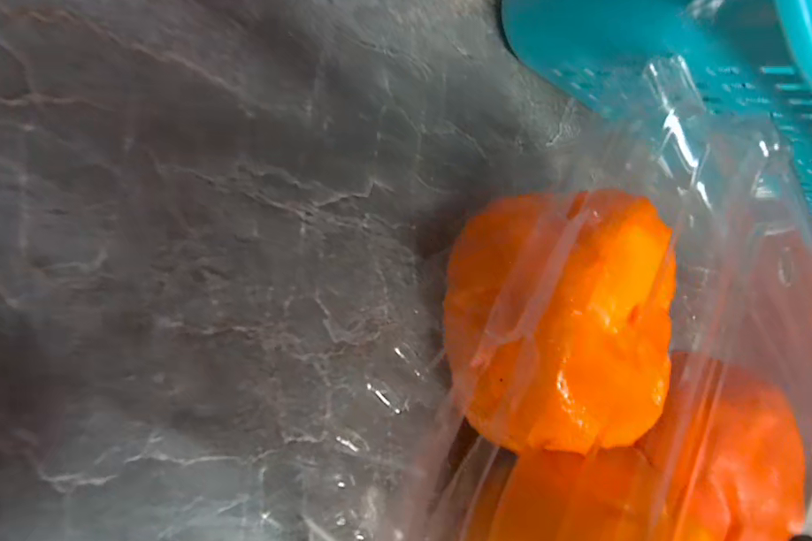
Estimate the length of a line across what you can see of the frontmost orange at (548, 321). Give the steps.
Real size ≈ 5.9 cm
Endpoints: (444, 323), (669, 319)
Apparent size = √((669 − 444)² + (323 − 319)²) = 225 px
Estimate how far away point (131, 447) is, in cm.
12.2
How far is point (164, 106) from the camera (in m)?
0.128
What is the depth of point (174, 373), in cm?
12.8
